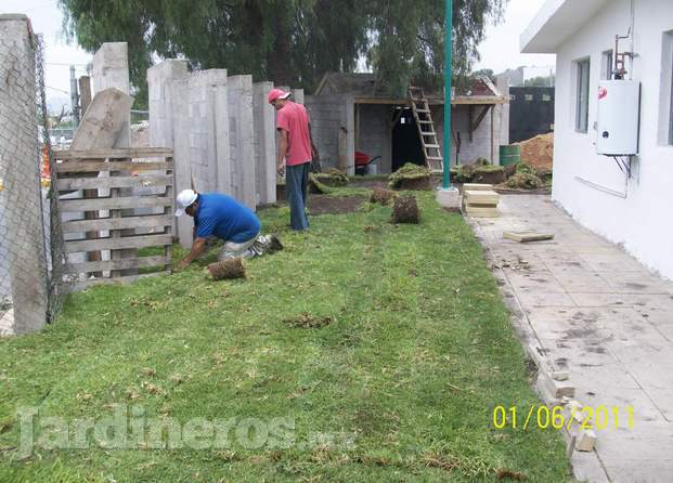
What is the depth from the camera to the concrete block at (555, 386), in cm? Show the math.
Edge pixels: (536, 382), (574, 395)
Real size across the line of sight ≈ 24.3 cm
Apparent size = √((574 − 536)² + (395 − 382)²) = 40 px
Focal length ≈ 730 px
Depth = focal length × real size ÷ apparent size = 730 × 24.3 ÷ 40 = 443.5 cm
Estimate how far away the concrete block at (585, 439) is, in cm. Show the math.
Edge pixels: (585, 429), (585, 452)
Real size across the line of sight ≈ 12.0 cm
Apparent size = 452 − 429 = 23 px
Depth = focal length × real size ÷ apparent size = 730 × 12.0 ÷ 23 = 380.9 cm
